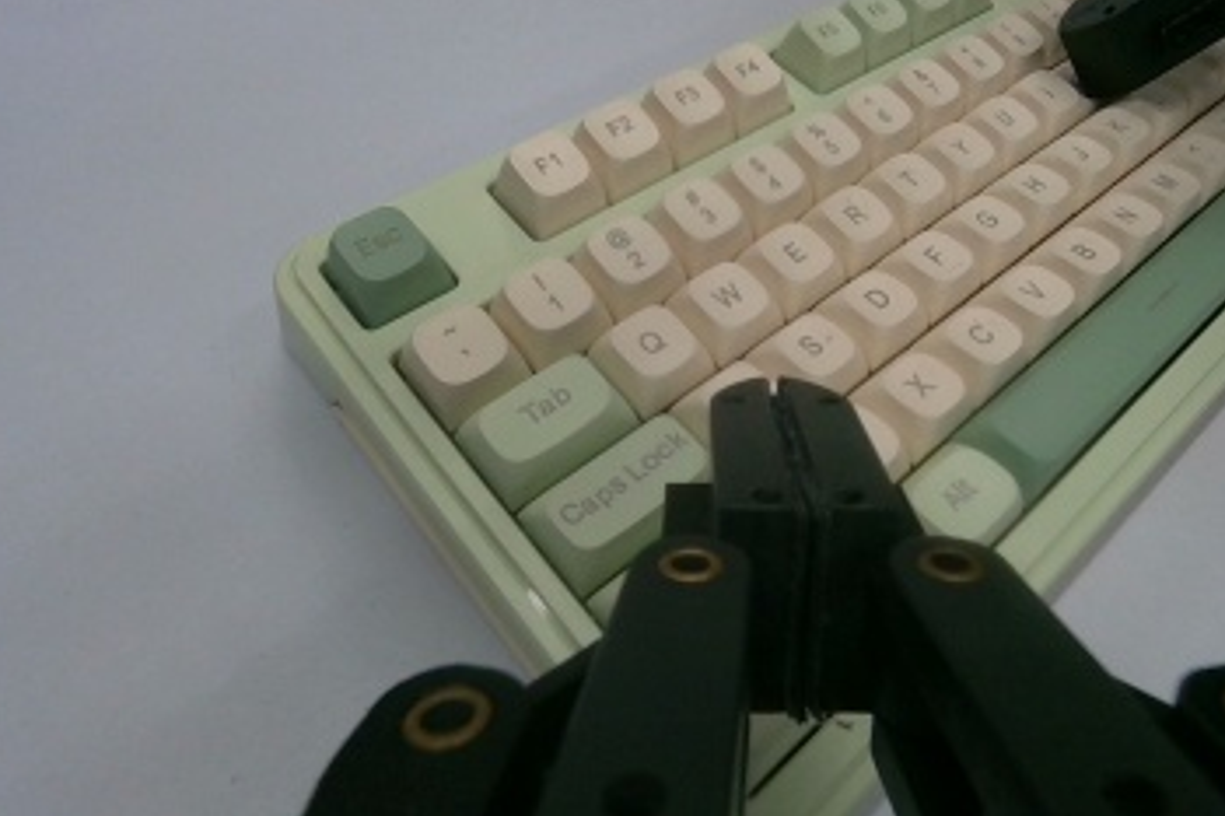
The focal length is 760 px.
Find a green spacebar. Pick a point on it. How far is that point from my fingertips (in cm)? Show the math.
Where the fingertips would meet: pixel (758, 450), depth ≈ 11.4 cm
Green spacebar: pixel (1044, 418), depth ≈ 14.1 cm
Forward = object depth - fingertip depth = 14.1 - 11.4 = 2.7 cm
Right of the fingertips ≈ 5.6 cm
Down from the fingertips ≈ -0.4 cm
Total distance = sqrt(forward^2 + right^2 + down^2) = sqrt(2.7^2 + 5.6^2 + (-0.4)^2) = 6.2 cm
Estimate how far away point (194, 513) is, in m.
0.149
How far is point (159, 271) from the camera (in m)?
0.183
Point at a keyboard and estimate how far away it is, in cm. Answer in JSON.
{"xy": [859, 215], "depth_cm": 16.4}
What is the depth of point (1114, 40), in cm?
18.6
